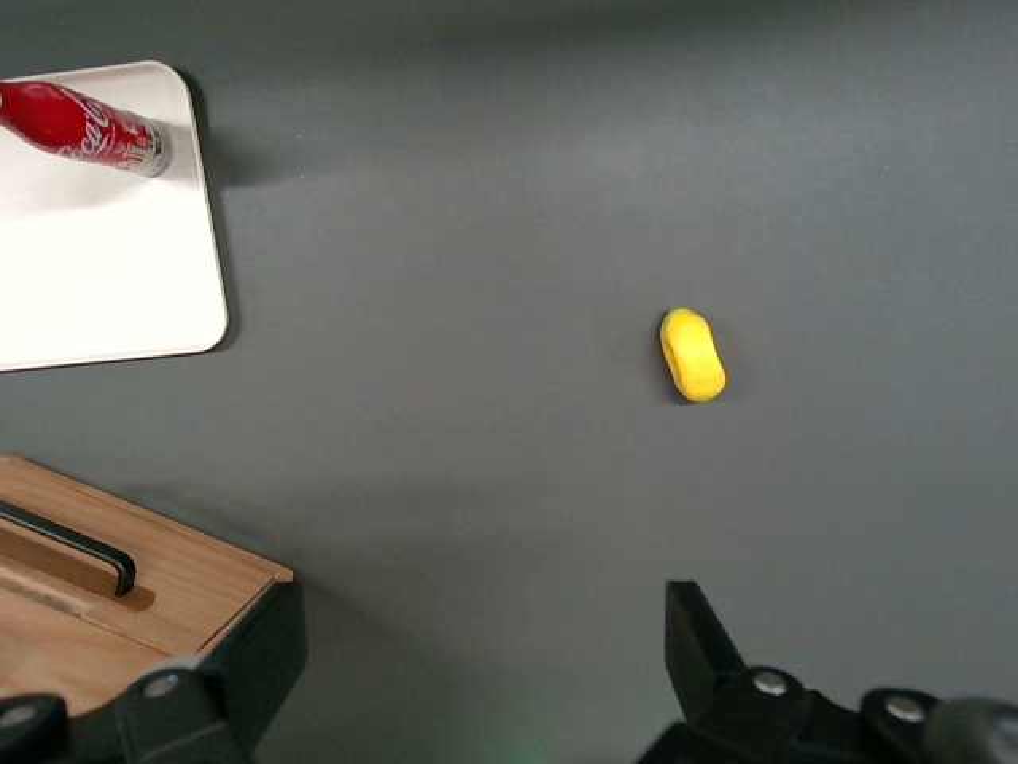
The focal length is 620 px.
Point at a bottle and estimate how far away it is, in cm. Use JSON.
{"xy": [66, 123], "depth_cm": 44.1}
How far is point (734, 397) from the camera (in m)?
0.573
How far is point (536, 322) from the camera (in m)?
0.571
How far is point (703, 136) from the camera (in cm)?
53.8
